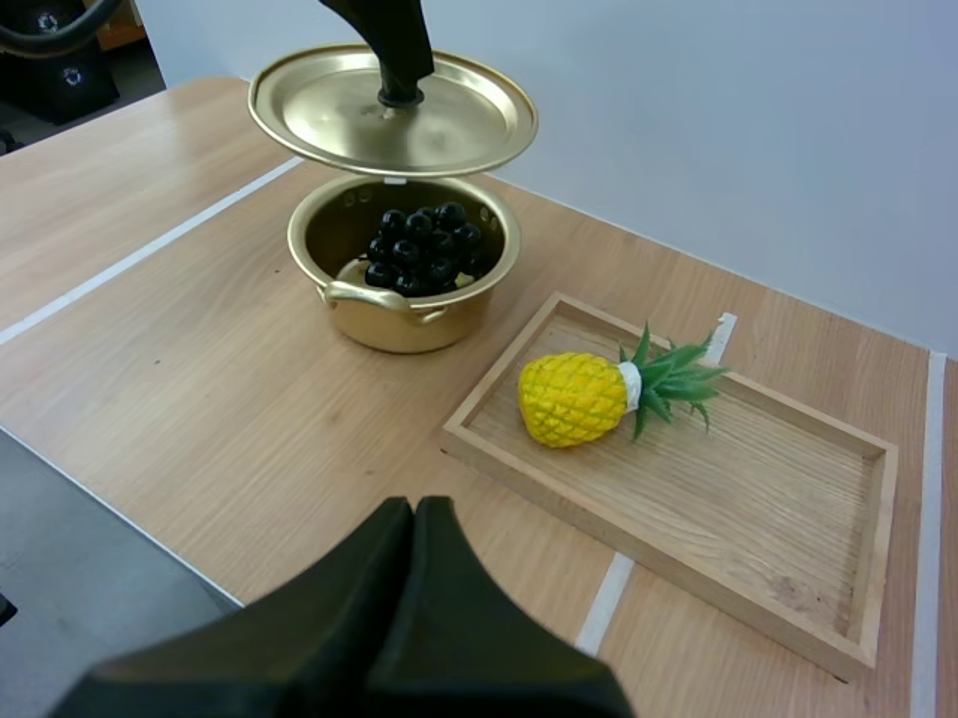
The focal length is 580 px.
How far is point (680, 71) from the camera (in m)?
0.451
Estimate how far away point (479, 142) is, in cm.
34.3
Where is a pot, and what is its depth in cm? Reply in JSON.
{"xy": [334, 223], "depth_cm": 46.0}
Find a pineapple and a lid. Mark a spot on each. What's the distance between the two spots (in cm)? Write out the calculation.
Pineapple: pixel (577, 395), depth ≈ 34.1 cm
Lid: pixel (318, 100), depth ≈ 34.5 cm
Gap across the image ≈ 23.4 cm
Depth gap = 34.5 - 34.1 = 0.4 cm
Total distance = √(gap across the image² + depth gap²) = √(23.4² + 0.4²) = 23.4 cm
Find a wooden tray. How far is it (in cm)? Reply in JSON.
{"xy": [764, 512], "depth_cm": 36.3}
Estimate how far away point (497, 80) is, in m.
0.378
